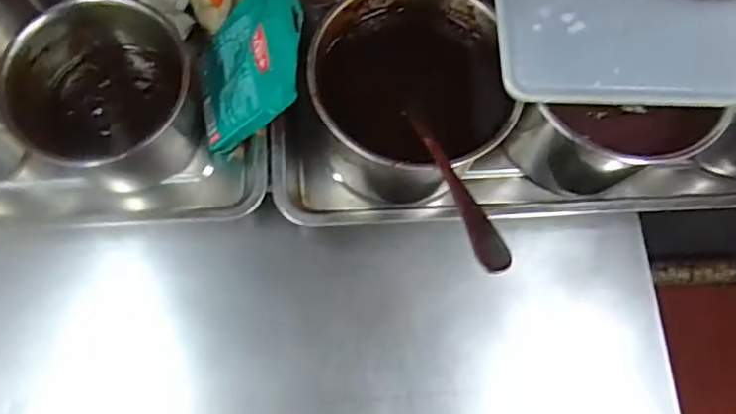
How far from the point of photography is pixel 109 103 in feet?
1.777

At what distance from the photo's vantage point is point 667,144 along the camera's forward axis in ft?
1.750

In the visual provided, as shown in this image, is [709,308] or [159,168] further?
[709,308]

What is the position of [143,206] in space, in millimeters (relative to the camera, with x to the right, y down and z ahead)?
(-256, -1, 655)

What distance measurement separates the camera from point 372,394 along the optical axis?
0.537 m

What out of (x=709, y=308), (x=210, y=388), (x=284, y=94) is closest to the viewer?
(x=284, y=94)

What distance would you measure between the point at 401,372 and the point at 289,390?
104 millimetres

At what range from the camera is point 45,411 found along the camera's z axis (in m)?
0.523

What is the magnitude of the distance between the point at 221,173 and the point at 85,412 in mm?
259

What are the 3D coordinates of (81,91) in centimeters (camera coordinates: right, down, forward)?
(-27.5, -11.1, 54.9)

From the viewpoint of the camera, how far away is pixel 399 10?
0.538m

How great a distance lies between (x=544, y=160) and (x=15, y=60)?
49.6cm

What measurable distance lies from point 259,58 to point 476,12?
193mm

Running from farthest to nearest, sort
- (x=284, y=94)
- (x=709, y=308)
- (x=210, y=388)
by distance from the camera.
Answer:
(x=709, y=308) → (x=210, y=388) → (x=284, y=94)

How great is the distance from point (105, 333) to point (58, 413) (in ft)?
0.262

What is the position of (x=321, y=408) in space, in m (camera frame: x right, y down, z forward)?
(-0.043, 0.183, 0.530)

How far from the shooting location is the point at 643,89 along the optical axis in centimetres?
47.5

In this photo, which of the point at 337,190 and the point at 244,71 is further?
the point at 337,190

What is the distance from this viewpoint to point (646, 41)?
495mm

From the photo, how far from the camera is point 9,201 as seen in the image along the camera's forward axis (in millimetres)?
610

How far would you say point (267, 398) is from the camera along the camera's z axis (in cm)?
53.2

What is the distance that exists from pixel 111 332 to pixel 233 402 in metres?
0.137

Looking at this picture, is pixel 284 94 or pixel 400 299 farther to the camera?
pixel 400 299
